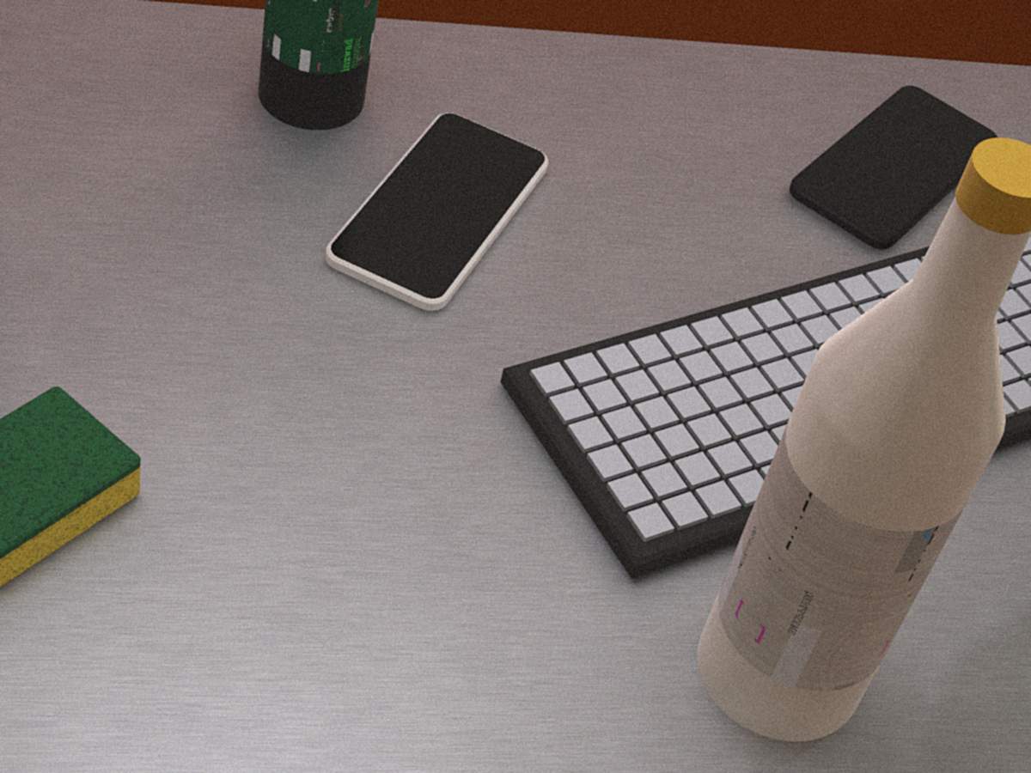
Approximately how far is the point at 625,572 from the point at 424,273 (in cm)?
20.1

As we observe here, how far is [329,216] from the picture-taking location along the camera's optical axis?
100.9cm

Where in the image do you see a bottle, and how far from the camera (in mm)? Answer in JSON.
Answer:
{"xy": [871, 473], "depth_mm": 705}

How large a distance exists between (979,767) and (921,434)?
0.219m

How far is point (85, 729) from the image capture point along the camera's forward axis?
780mm

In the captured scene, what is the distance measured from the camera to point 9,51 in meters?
1.057

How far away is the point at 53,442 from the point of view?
844mm

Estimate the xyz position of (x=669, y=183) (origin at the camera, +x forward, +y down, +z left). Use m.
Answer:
(1.074, -0.115, -0.087)

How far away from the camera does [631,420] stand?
923 millimetres

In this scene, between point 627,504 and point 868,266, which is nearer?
point 627,504

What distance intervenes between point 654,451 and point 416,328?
14.2cm

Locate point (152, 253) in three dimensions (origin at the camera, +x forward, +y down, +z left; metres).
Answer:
(0.970, -0.068, 0.185)

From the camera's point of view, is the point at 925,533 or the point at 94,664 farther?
the point at 94,664

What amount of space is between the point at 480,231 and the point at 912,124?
29.4 cm

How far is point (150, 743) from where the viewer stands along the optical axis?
2.562 ft

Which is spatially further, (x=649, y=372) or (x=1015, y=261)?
(x=649, y=372)

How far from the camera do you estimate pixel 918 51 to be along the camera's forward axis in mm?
2652

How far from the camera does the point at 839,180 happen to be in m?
1.087
